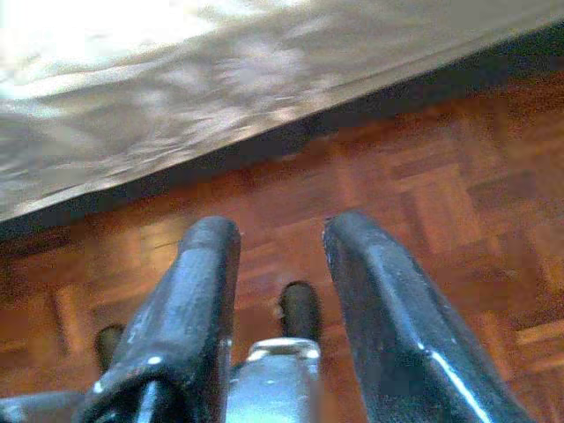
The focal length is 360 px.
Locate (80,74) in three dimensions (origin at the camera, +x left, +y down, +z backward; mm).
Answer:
(191, -126, -335)

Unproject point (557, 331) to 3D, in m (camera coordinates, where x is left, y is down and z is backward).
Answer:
(-0.526, 0.239, -0.670)

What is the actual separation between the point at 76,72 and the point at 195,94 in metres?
0.118

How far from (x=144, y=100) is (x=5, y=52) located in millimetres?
120

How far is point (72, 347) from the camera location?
2.355 ft

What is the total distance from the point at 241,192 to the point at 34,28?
446 millimetres

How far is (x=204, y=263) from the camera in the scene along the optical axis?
0.069 metres

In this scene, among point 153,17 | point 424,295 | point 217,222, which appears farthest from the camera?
point 153,17

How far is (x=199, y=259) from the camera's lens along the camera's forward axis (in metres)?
0.071

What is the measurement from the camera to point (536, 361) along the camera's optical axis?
66.7 centimetres

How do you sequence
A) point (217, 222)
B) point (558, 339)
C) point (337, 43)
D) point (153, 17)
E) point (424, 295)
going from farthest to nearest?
point (558, 339), point (337, 43), point (153, 17), point (217, 222), point (424, 295)

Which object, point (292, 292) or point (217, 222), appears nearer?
point (217, 222)

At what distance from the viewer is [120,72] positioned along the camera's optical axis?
0.345 metres

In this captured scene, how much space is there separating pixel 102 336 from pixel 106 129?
0.464 meters

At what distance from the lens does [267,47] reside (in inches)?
14.77

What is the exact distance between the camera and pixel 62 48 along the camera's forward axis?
0.319 m

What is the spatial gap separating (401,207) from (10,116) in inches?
24.64

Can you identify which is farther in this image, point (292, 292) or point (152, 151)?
point (292, 292)

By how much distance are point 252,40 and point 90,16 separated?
0.486ft

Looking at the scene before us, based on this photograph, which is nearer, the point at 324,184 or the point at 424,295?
the point at 424,295

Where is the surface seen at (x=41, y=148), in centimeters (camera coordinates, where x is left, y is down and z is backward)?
(26.7, -6.5, -39.2)

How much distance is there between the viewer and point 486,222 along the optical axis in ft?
2.288

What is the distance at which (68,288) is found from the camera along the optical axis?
0.730m
